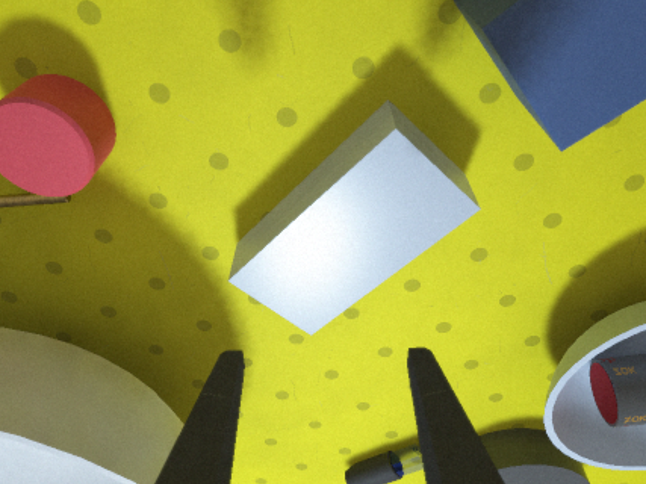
<question>What's the z-distance of the block at (353, 221) from the camera in cm? Leave out the unit.</question>
<answer>15.5</answer>
<question>How far back from the lens is the spot at (270, 260) in cm? Leave out the unit.</question>
<answer>16.5</answer>
<question>If you measured from the camera, how much farther would the plug at (383, 468) be than the spot at (578, 167) in cm? Leave out the unit.</question>
<answer>9.0</answer>
<question>I'm trying to tell which is farther from the camera, the spot at (21, 250) or the cylinder at (49, 135).</question>
<answer>spot at (21, 250)</answer>
<question>Tell me the distance from the camera to the spot at (217, 212). (Unit: cm) Leave out the unit.</question>
<answer>17.9</answer>
